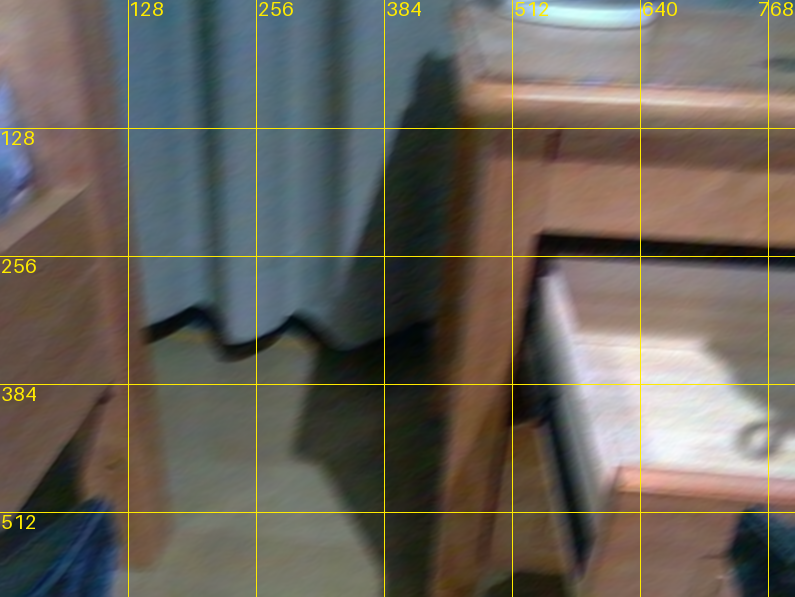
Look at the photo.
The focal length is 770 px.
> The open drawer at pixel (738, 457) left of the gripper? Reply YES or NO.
NO.
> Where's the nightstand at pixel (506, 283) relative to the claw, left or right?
Right.
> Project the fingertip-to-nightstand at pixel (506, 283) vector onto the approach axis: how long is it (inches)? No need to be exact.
Roughly 14 in.
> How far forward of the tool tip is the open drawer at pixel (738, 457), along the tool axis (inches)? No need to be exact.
Roughly 8 in.
